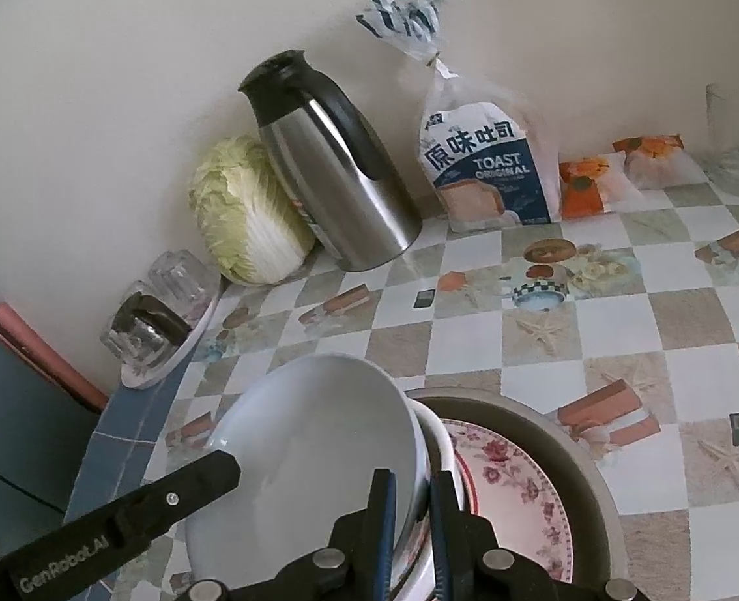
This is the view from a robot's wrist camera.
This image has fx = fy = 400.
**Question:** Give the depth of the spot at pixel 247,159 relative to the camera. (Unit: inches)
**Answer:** 18.1 in.

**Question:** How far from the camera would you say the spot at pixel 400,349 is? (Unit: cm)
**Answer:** 37.2 cm.

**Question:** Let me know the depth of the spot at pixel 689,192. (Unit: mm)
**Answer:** 337 mm.

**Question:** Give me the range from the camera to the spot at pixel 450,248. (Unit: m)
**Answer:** 0.445 m.

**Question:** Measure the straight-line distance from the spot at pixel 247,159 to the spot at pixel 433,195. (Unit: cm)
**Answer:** 25.5 cm.

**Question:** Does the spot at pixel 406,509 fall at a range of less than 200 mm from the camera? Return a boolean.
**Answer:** True

